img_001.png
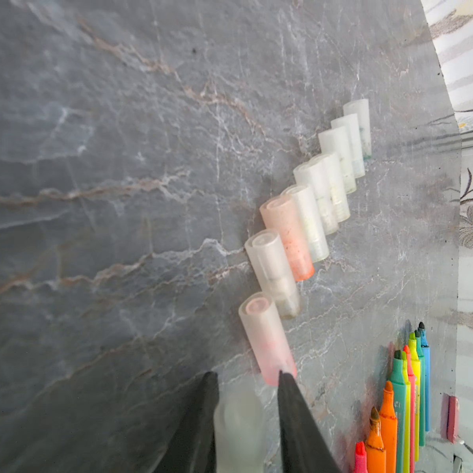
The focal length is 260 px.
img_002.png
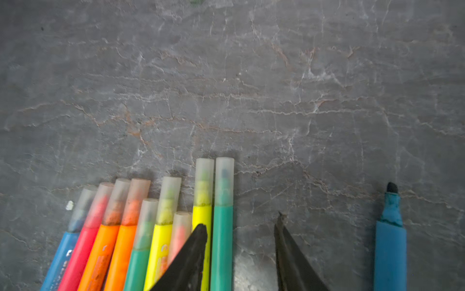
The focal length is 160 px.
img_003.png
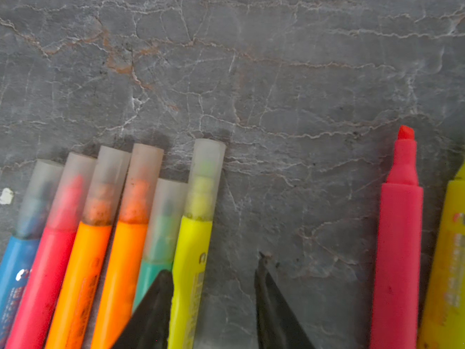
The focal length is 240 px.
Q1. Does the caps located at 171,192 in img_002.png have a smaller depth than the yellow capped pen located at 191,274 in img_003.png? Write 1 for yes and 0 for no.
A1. 0

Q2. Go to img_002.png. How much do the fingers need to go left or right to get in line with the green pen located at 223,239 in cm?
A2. left: 1.0

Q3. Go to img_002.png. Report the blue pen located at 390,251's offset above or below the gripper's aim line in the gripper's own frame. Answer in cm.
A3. down: 1.8

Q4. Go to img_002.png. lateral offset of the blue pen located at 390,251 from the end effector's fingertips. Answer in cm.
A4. right: 9.6

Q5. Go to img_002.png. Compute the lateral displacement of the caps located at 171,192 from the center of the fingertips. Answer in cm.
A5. left: 5.5

